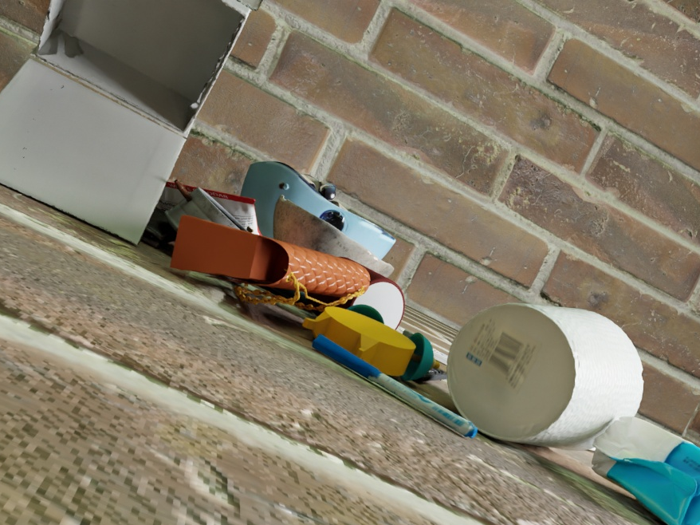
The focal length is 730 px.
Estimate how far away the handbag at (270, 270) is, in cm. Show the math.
Edges: (174, 241), (364, 292)
Physical size ≈ 17.5 cm
Size in the image = √((364 − 174)² + (292 − 241)²) = 197 px
Distance = focal length × physical size ÷ size in the image = 730 × 17.5 ÷ 197 = 64.8 cm
